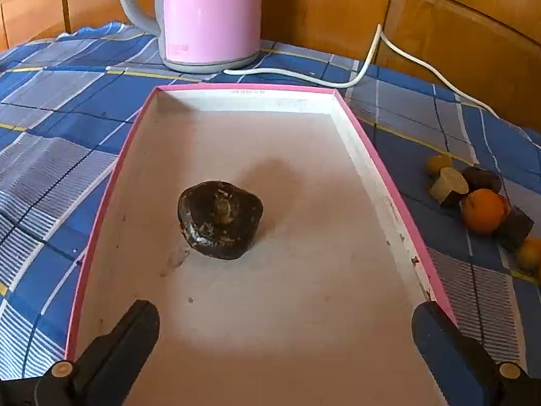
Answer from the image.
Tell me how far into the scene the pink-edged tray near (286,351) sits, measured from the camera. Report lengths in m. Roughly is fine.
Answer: Looks like 0.15 m.
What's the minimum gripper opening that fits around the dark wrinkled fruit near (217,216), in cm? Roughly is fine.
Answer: Looks like 5 cm.
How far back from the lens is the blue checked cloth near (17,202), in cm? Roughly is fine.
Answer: Around 19 cm.
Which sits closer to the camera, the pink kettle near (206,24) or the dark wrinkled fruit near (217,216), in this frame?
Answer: It's the dark wrinkled fruit.
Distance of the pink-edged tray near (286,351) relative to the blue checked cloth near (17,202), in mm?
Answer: About 237 mm apart.
